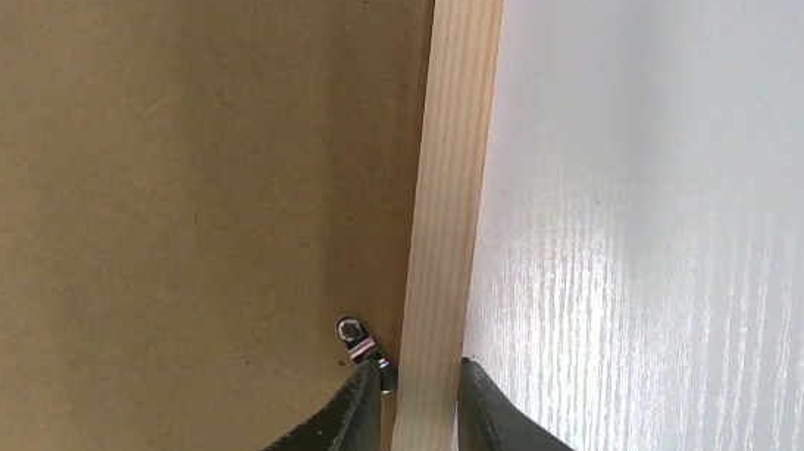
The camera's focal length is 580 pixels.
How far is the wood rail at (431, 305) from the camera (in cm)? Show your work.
Real size ~ 1.5 cm
Endpoints: (405, 303), (465, 309)
Size in the image = sqrt((465 - 405)**2 + (309 - 303)**2) = 60 px
Depth = focal length * real size / size in the image = 580 * 1.5 / 60 = 14.5 cm
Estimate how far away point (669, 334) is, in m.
0.151
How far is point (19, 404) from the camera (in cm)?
16.1
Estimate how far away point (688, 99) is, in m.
0.142
